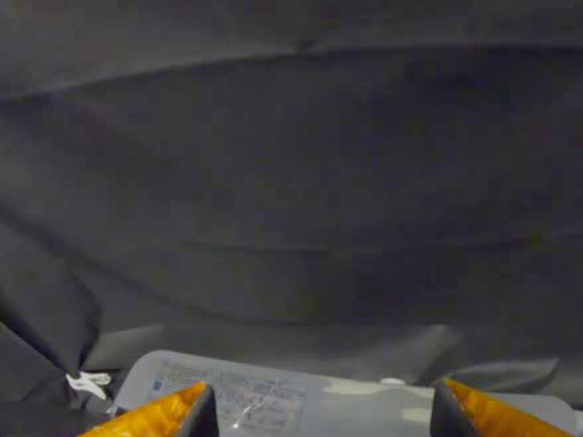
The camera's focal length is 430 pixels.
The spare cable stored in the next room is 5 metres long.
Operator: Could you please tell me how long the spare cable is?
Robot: The spare cable is 5 metres long.
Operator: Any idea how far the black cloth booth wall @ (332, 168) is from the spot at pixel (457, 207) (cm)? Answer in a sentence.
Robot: The distance separating the black cloth booth wall @ (332, 168) and the spot at pixel (457, 207) is roughly 15.0cm.
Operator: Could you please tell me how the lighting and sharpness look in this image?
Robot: Rather dim and slightly soft.
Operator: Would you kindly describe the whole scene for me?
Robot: Dark, wrinkled fabric fills most of the view. Along the bottom is a flat grey object with rounded ends and some faint printing on it, with a small white item lying to its left. Two orange gripper fingers with dark edges reach in from the bottom of the picture.
